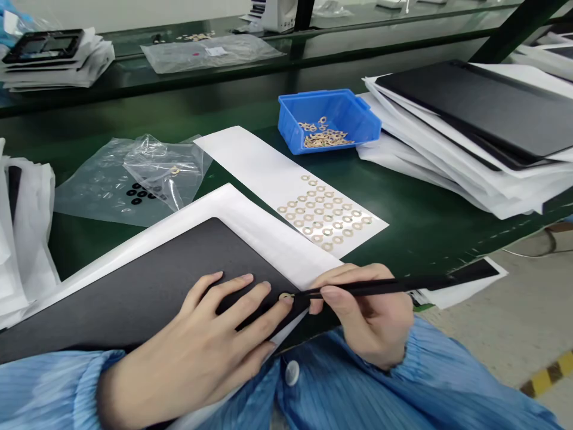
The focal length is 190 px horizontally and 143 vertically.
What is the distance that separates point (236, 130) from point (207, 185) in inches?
6.49

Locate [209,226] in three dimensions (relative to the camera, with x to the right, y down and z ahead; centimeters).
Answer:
(-9.1, 1.8, 20.6)

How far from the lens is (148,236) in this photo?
0.181m

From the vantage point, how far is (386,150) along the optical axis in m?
0.312

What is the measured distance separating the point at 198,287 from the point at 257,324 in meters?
0.062

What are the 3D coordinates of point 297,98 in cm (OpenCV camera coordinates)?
(1.5, -25.1, 30.7)

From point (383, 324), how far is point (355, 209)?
171mm

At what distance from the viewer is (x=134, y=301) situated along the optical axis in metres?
0.151

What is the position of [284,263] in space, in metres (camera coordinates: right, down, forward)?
(-0.004, 0.068, 0.198)

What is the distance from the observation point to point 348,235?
0.249 meters

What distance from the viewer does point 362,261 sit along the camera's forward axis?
23.3cm

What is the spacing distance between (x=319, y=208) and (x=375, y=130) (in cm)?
17.1

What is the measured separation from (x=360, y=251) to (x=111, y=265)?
0.275 m

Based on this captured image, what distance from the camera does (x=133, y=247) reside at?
6.78 inches

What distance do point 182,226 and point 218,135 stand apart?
0.236 m

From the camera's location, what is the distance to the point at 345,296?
14.3 cm

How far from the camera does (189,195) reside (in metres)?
0.240

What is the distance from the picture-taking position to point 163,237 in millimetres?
186
